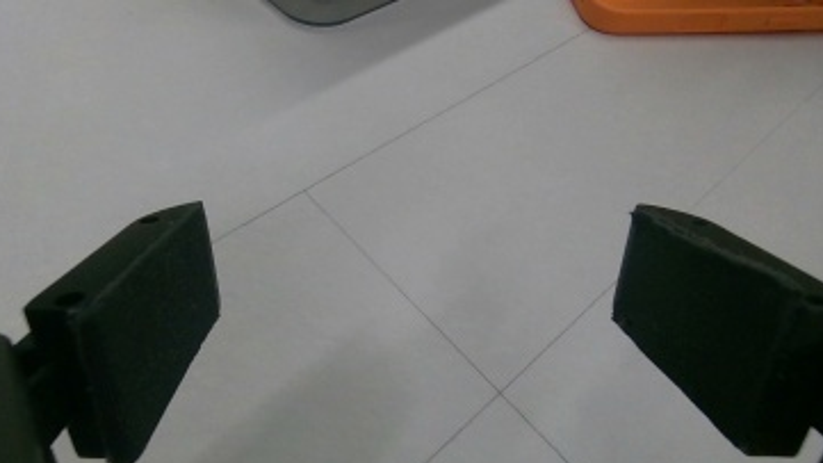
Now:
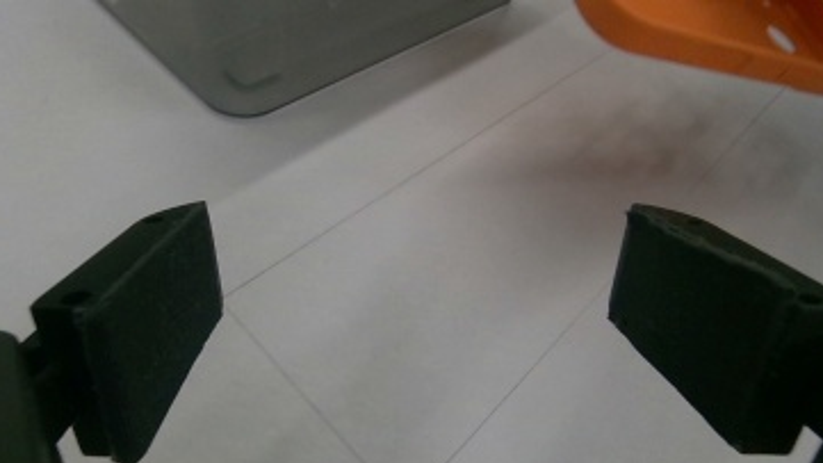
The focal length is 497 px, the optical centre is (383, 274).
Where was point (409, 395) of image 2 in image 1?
[500, 285]
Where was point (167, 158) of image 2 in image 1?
[247, 63]
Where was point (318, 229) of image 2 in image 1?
[399, 128]
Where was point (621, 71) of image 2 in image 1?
out of view
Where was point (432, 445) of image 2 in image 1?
[526, 333]
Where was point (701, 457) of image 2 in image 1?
out of view
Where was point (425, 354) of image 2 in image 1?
[515, 247]
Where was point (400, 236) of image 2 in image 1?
[484, 136]
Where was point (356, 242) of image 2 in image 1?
[439, 142]
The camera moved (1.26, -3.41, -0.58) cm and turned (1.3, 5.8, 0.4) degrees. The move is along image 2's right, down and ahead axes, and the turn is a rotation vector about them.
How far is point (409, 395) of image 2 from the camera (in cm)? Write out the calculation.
Same point in image 1: (500, 285)
Lens distortion: small
Without the rotation = (500, 285) rotated by (-1.3, -5.8, -0.4) degrees = (448, 295)
Parallax in y = 295 − 395 = -100 px
Pixels from centre = 295 − 274 = 21 px
Depth = (focal length × move down − pixels from centre × move ahead) / parallax = (497 × (-3.41) − 21 × (-0.58)) / (-100) = (-1694.77 − (-12.18)) / (-100) = -1682.59 / (-100) = 16.8 cm
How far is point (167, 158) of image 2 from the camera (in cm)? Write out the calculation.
Same point in image 1: (247, 63)
Lens distortion: small
Without the rotation = (247, 63) rotated by (-1.3, -5.8, -0.4) degrees = (191, 70)
Parallax in y = 70 − 158 = -88 px
Pixels from centre = 70 − 274 = -204 px
Depth = (focal length × move down − pixels from centre × move ahead) / parallax = (497 × (-3.41) − (-204) × (-0.58)) / (-88) = (-1694.77 − 118.32) / (-88) = -1813.09 / (-88) = 20.6 cm
